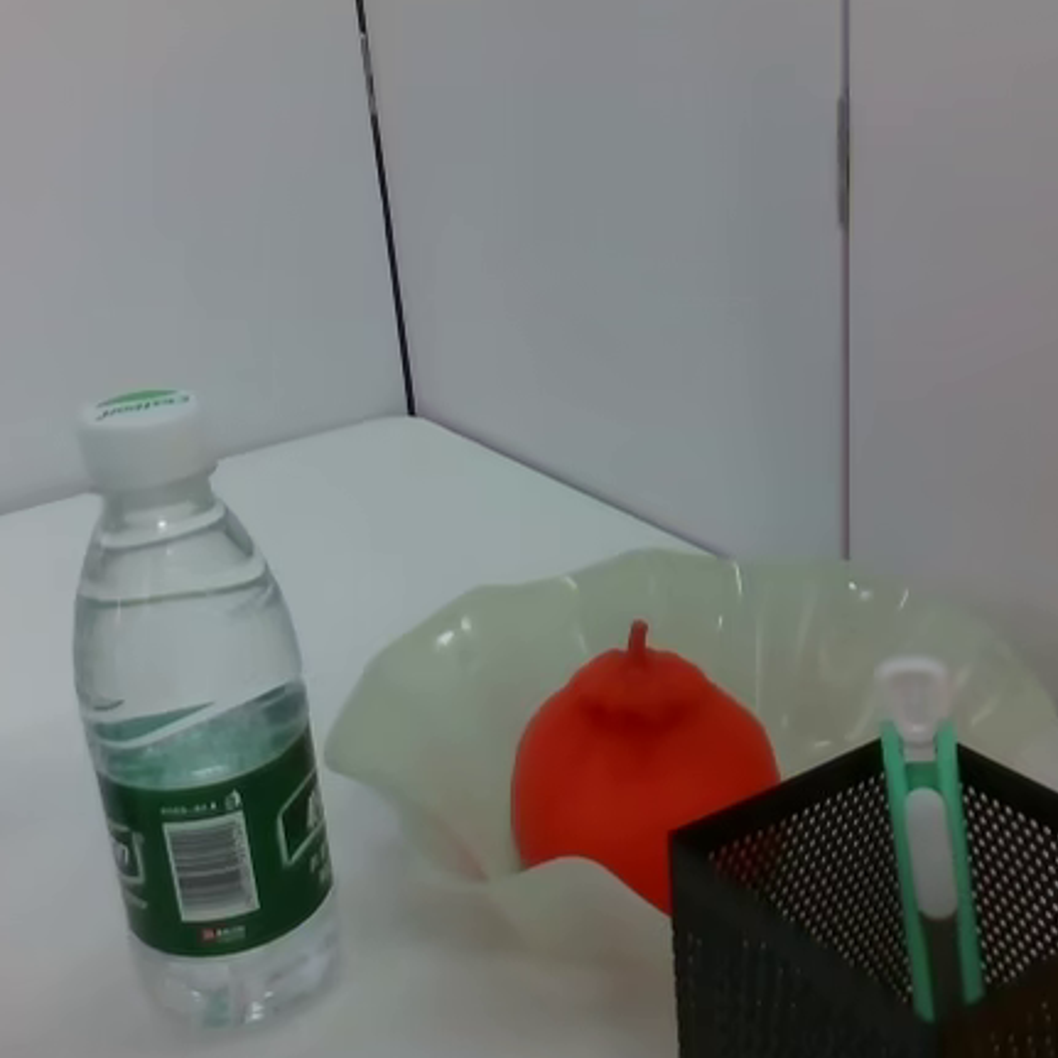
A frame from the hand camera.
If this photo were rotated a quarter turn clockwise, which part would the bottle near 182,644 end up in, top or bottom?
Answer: Top
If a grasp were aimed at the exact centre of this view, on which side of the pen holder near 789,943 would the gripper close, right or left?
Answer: Left
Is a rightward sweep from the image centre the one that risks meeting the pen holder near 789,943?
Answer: Yes
